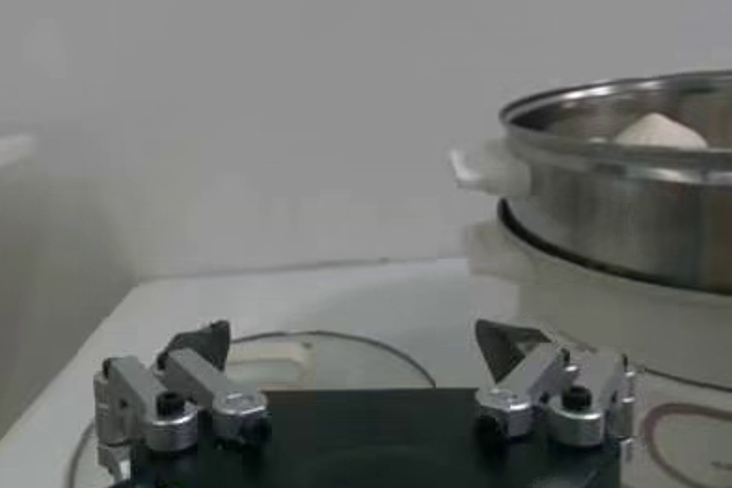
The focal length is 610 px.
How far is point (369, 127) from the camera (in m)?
0.717
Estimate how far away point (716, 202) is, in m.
0.284
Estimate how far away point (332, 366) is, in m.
0.542
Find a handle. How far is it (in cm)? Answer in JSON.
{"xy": [488, 172], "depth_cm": 38.9}
